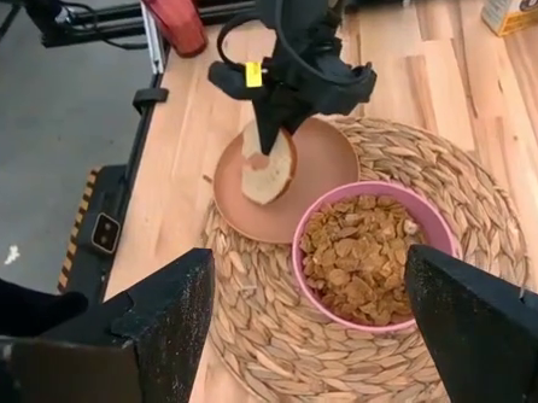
Determine whether the gripper is lined up with the toast slice at pixel 267,174 to a tolerance of 3.9 centimeters.
=> no
Would moving the gripper 26 centimeters in its pointing direction leave it still before the toast slice at pixel 267,174?
=> yes
